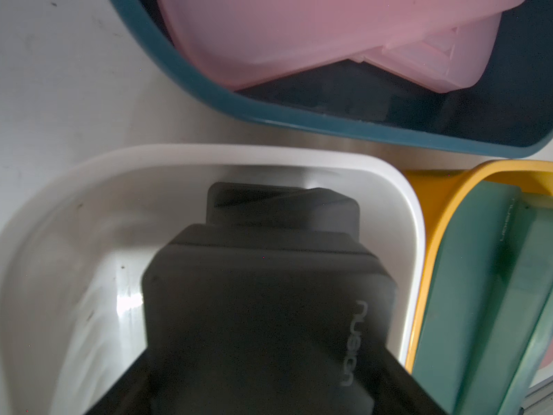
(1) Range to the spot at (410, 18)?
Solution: I'd estimate 118 millimetres.
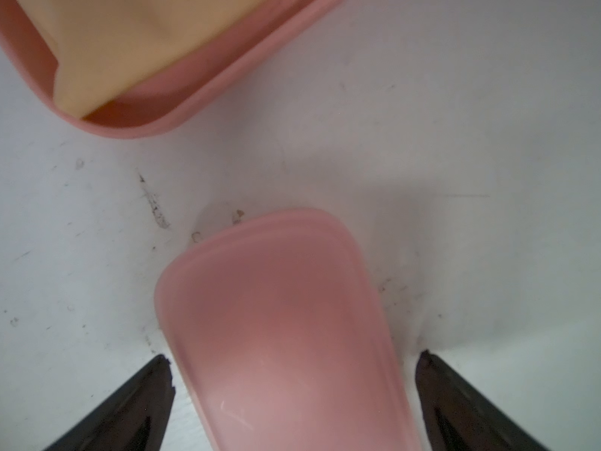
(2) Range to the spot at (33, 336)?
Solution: I'd estimate 107 millimetres.
